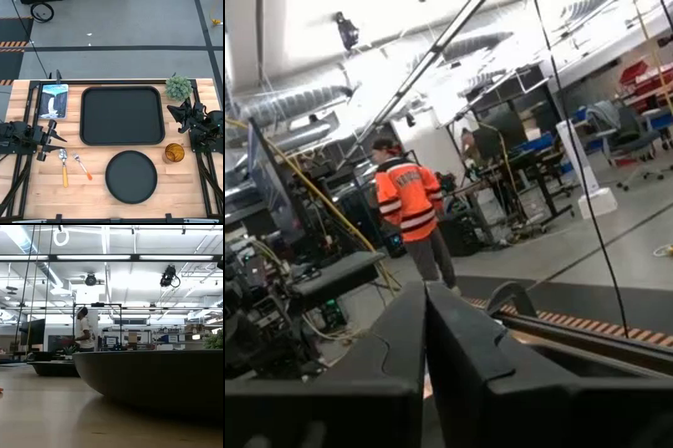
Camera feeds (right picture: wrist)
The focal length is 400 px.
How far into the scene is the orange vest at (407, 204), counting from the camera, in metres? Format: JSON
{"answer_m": 3.42}
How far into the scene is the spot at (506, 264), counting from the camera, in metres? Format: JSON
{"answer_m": 4.06}
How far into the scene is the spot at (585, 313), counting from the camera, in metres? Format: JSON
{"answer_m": 2.52}
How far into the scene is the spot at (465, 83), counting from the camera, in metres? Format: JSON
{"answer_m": 5.17}
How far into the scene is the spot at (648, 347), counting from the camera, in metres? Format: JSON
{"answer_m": 0.49}
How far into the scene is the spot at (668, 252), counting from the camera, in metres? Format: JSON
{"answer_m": 2.87}
